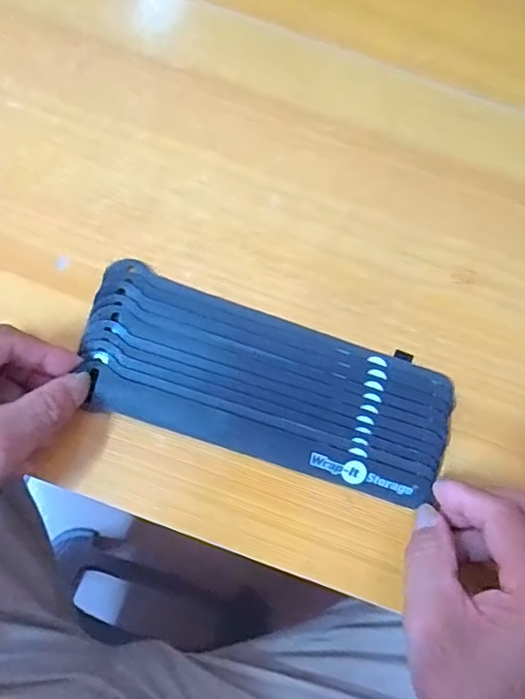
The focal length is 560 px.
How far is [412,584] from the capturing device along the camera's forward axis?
259 mm

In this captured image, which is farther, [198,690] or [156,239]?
[198,690]

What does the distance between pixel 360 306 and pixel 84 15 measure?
254mm

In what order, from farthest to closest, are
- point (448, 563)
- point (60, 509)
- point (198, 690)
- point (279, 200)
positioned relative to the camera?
point (60, 509) → point (198, 690) → point (279, 200) → point (448, 563)

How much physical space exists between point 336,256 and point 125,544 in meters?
0.61

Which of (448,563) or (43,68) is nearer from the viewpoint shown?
(448,563)

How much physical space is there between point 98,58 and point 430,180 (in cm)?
22.0

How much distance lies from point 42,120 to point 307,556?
30.0 cm

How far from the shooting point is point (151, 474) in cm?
31.1

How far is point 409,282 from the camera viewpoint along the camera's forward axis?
328 mm

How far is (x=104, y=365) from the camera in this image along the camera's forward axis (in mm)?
301

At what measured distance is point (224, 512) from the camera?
0.32 meters

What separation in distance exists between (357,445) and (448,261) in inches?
4.81

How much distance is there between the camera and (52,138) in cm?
33.8

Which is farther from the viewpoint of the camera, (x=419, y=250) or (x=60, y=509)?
(x=60, y=509)

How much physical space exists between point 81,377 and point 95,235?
0.282ft

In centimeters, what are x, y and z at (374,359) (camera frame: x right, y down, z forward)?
(6.2, 0.6, 31.4)

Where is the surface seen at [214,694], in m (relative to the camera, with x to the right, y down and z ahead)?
(-0.033, 0.240, 0.392)

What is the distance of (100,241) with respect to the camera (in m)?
0.32

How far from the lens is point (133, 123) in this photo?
346 mm

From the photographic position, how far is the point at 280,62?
0.35 meters

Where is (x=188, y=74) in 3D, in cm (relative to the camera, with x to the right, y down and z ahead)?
(-4.6, -17.1, 35.0)

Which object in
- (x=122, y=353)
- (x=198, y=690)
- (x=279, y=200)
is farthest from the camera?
(x=198, y=690)
